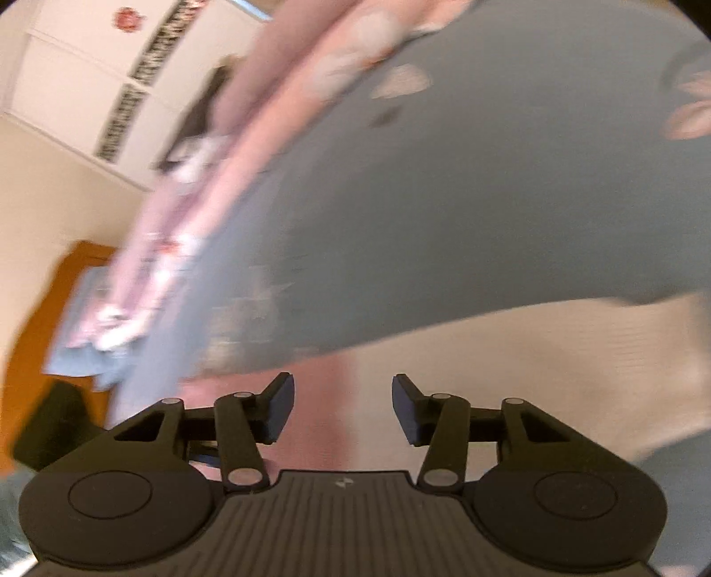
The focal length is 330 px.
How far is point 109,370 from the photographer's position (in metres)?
1.18

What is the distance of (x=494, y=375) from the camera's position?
0.14 meters

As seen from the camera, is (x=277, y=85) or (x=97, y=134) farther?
(x=97, y=134)

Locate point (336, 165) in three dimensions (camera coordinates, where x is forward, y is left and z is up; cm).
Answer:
(37.3, 0.9, 16.9)

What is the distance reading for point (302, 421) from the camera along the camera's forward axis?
23.1 cm

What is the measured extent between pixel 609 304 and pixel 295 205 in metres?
0.38

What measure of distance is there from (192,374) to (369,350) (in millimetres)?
373

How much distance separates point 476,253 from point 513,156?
0.258 feet

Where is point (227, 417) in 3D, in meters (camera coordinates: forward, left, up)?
(0.084, 0.032, -0.031)

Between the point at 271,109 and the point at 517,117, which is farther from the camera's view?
the point at 271,109

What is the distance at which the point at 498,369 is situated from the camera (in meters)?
0.14

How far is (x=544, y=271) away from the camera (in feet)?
0.48

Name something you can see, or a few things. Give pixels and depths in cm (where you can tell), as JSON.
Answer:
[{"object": "garment", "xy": [533, 346], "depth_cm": 13.3}, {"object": "rolled pink floral quilt", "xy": [267, 111], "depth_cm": 53.5}, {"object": "wooden headboard", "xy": [58, 302]}]

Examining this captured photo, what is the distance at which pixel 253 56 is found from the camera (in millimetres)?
459

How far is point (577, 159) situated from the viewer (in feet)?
0.48

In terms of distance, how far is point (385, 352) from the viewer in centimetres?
20.2

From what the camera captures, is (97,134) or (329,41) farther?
(97,134)

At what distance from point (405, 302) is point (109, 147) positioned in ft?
9.12
